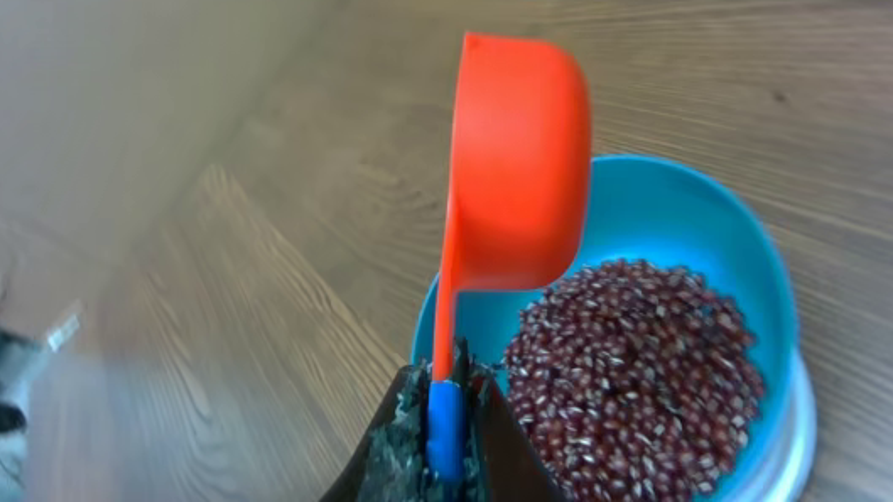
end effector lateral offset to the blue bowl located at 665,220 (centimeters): 9.9 right
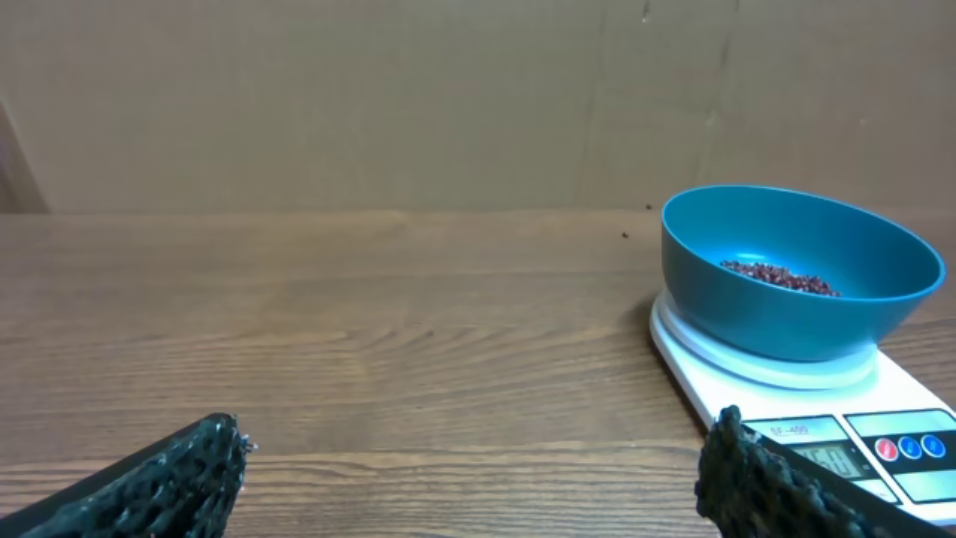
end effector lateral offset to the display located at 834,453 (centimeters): 20.4 right
